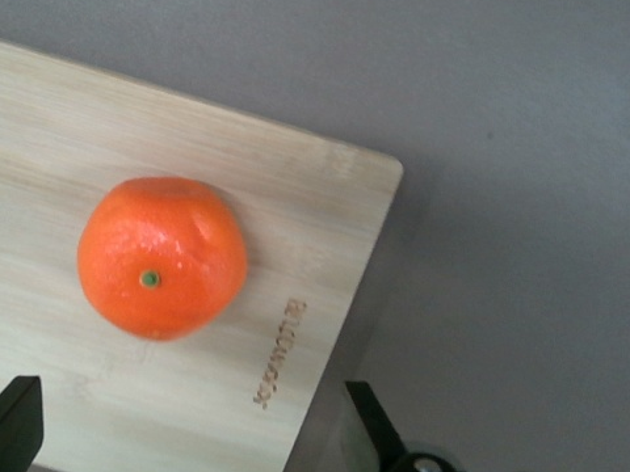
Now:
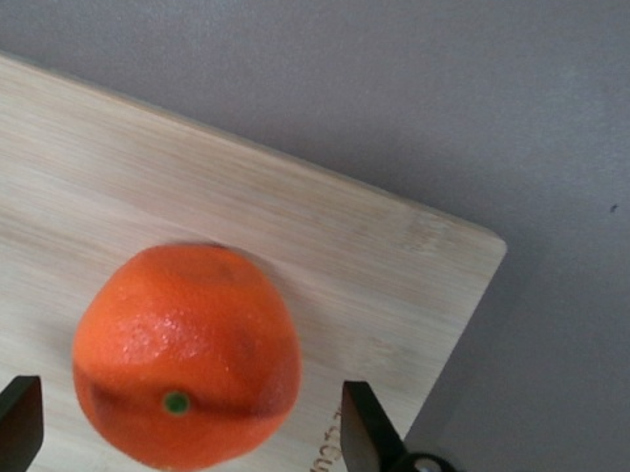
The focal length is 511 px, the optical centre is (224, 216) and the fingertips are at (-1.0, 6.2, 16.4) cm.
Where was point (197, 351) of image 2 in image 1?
[163, 242]
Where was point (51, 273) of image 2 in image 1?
[59, 210]
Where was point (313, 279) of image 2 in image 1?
[258, 202]
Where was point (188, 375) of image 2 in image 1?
[156, 259]
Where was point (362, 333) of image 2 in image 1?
[300, 243]
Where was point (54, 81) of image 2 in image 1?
[53, 62]
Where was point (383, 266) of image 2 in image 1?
[310, 188]
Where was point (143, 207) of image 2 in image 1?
[126, 154]
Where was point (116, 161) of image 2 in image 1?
[103, 120]
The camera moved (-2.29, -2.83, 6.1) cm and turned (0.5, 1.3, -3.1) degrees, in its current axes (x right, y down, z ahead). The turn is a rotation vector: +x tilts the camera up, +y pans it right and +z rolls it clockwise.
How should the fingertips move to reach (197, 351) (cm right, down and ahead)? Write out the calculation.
Same point in image 1: (163, 242)
Lens distortion: small
Corrected for the turn = (163, 242) rotated by (-0.5, -1.3, 3.1) degrees = (150, 243)
Shift in y = 243 - 351 = -108 px
Pixels from centre = 243 - 216 = 27 px
Depth = (focal length * move down - pixels from centre * move ahead) / shift = (511 * (-2.83) - 27 * 6.1) / (-108) = (-1446.13 - 164.7) / (-108) = -1610.83 / (-108) = 14.9 cm
Right of the camera = (x - centre x) * depth / focal length = (197 - 224) * 14.9 / 511 = -0.8 cm
Down from the camera = (y - centre y) * depth / focal length = (351 - 216) * 14.9 / 511 = 3.9 cm
From the fingertips = (right, down, depth) - fingertips = (-0.8, 3.9, 14.9) - (-1.0, 6.2, 16.4) = (0.2, -2.3, -1.5) cm
Between the fingers? no
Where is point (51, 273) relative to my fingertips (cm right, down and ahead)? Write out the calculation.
Same point in image 1: (59, 210)
Lens distortion: small
Corrected for the turn = (59, 210) rotated by (-0.5, -1.3, 3.1) degrees = (47, 205)
Shift in y = 205 - 273 = -68 px
Pixels from centre = 205 - 216 = -11 px
Depth = (focal length * move down - pixels from centre * move ahead) / shift = (511 * (-2.83) - (-11) * 6.1) / (-68) = (-1446.13 - (-67.1)) / (-68) = -1379.03 / (-68) = 20.3 cm
Right of the camera = (x - centre x) * depth / focal length = (51 - 224) * 20.3 / 511 = -6.9 cm
Down from the camera = (y - centre y) * depth / focal length = (273 - 216) * 20.3 / 511 = 2.3 cm
From the fingertips = (right, down, depth) - fingertips = (-6.9, 2.3, 20.3) - (-1.0, 6.2, 16.4) = (-5.9, -3.9, 3.9) cm
Between the fingers? no
